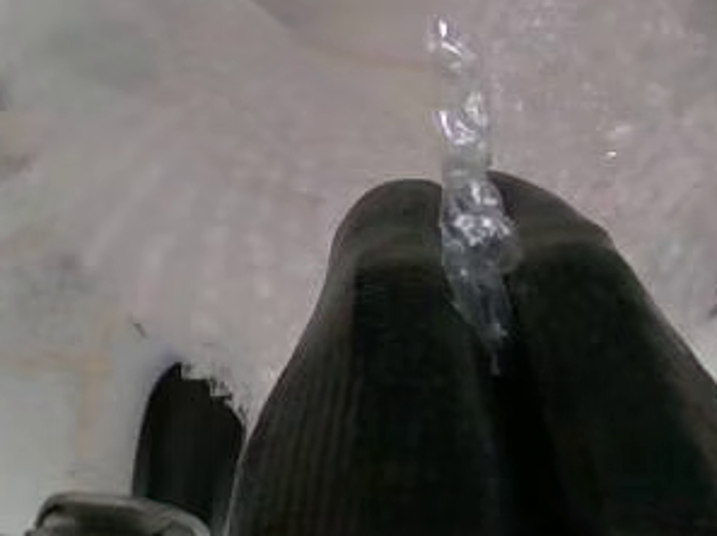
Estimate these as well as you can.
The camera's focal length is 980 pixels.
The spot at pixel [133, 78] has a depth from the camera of 70 centimeters.
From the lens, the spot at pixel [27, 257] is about 69 centimeters away.
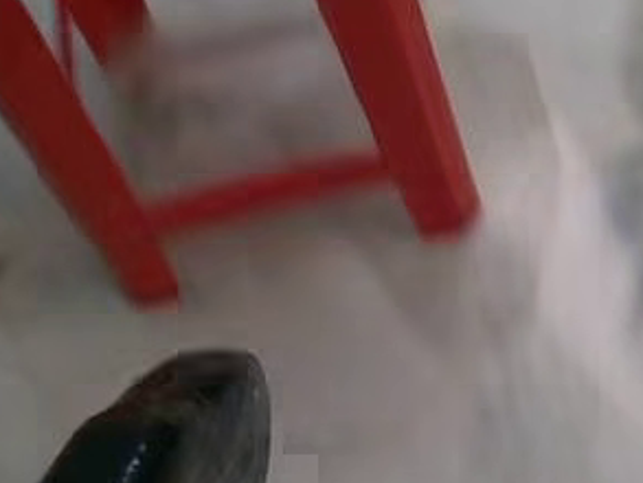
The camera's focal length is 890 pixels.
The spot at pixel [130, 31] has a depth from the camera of 99 centimeters.
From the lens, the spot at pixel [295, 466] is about 77 centimeters away.
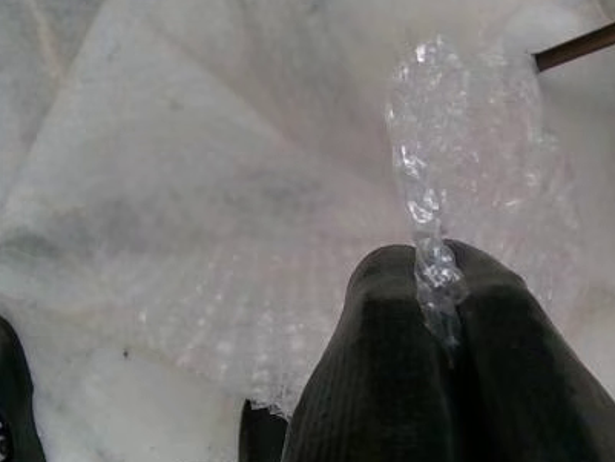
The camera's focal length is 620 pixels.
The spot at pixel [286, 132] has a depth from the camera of 72 centimeters.
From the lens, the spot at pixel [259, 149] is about 71 centimeters away.
